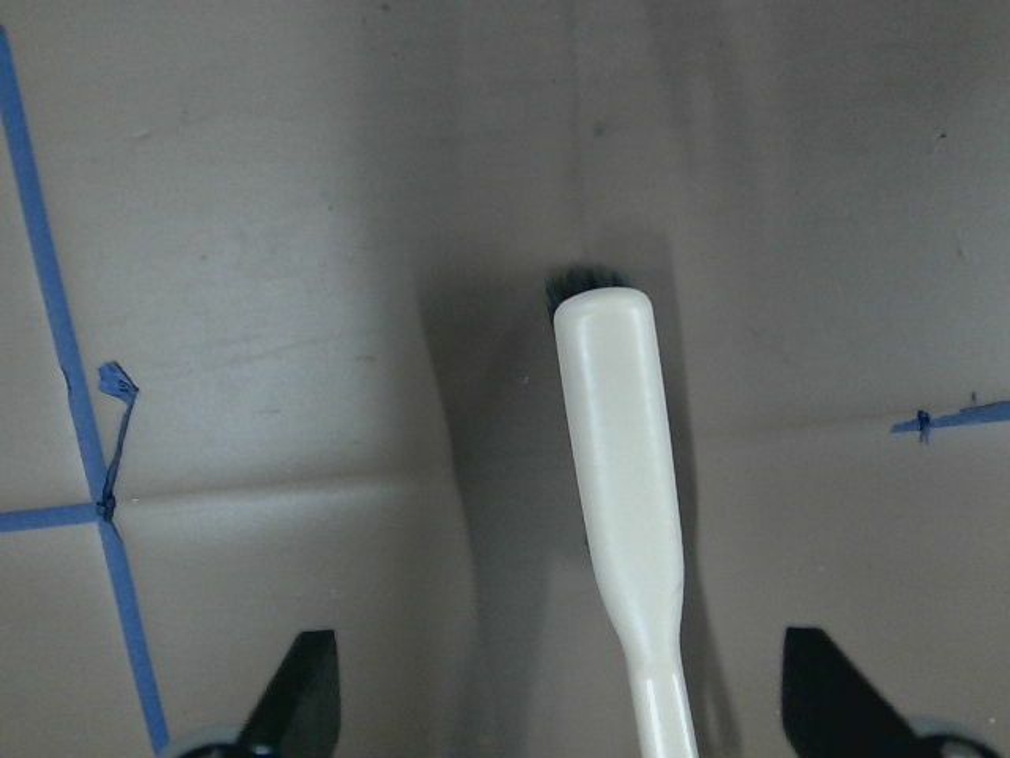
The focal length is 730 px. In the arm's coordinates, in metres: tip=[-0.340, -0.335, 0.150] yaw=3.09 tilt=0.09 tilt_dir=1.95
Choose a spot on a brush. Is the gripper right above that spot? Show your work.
Brush: pixel (605, 324)
Going straight down, the gripper lands at: (523, 429)
Error right in the image: about 0.028 m
Error up in the image: about 0.056 m
Image right, in the arm's axes = (cos(yaw), sin(yaw)) = (cos(3.09), sin(3.09)) = (-0.999, 0.052)
Image up, in the arm's axes = (-sin(yaw), cos(yaw)) = (-0.052, -0.999)
Move = error right * image right + error up * image up = 0.028 * (-0.999, 0.052) + 0.056 * (-0.052, -0.999) = (-0.031, -0.054) m
New position = tip + move = (-0.340, -0.335) + (-0.031, -0.054) = (-0.371, -0.389) m
Length of the move = sqrt((-0.031)^2 + (-0.054)^2) = 0.062 m
Lined up (within 0.02 m)? 0.062 >= 0.02, so no
